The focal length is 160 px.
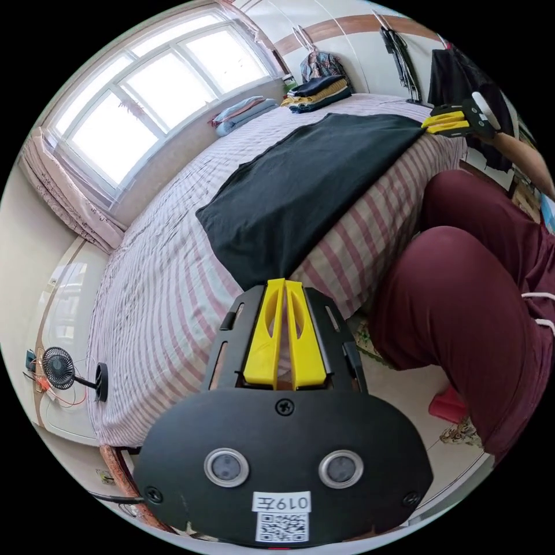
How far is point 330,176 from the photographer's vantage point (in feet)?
1.116

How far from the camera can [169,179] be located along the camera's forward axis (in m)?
2.061

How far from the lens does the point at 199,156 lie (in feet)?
5.672

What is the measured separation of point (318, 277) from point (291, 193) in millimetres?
219

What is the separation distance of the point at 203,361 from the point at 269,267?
0.856 feet

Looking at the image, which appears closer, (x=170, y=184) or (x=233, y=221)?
(x=233, y=221)

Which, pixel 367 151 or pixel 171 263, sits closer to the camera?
pixel 367 151

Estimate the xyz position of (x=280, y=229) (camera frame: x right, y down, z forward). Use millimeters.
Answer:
(0, -110, 338)

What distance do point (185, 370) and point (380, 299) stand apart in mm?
546

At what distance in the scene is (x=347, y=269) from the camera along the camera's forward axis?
0.346m

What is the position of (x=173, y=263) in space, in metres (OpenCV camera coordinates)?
(-0.430, -0.072, 0.570)

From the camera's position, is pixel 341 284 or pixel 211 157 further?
pixel 211 157

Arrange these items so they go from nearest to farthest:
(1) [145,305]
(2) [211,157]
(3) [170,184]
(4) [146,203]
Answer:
(1) [145,305]
(2) [211,157]
(3) [170,184]
(4) [146,203]

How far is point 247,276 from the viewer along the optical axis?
0.325 metres

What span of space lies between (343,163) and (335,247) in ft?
0.809

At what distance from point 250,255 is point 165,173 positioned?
3.034 meters

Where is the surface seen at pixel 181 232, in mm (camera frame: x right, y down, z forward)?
(-459, -226, 660)

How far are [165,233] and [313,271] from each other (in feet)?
3.004

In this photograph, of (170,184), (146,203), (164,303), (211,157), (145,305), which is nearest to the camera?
(164,303)

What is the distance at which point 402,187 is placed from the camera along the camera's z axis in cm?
32.0

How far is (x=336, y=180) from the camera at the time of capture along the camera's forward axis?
32.7 centimetres

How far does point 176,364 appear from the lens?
1.070 ft

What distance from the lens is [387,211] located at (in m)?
0.322
